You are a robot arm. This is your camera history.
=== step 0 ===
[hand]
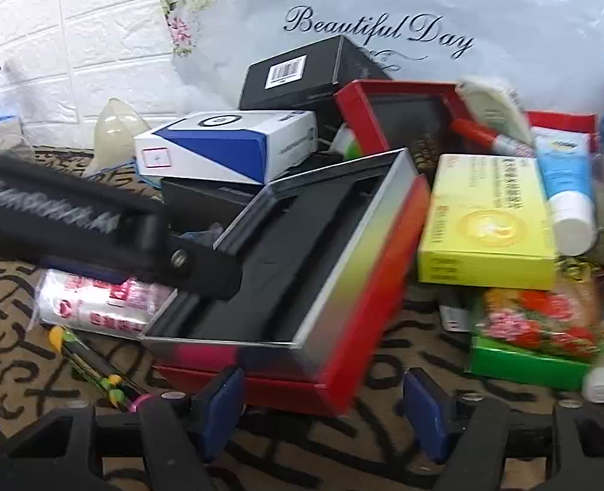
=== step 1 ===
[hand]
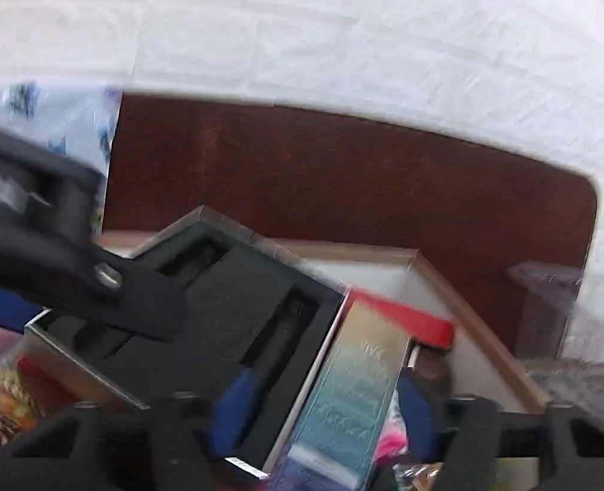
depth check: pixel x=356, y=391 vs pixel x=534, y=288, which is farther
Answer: pixel x=534, y=288
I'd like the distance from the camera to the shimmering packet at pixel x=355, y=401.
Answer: about 18.7 cm
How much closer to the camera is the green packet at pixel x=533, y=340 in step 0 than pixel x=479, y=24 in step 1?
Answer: 21.6 cm
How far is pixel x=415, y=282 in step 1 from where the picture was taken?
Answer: about 35.3 cm
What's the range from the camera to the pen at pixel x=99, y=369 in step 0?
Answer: about 21.1 cm
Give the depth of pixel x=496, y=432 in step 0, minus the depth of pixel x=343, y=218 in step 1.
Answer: -30.5 cm
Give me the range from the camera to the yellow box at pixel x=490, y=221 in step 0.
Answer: about 21.0 cm
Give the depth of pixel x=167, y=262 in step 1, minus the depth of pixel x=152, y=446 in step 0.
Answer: 11.5 cm
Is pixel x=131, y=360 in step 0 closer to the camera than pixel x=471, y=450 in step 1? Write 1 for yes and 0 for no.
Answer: 0
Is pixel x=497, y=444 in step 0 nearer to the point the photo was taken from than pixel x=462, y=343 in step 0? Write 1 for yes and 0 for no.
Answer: 1
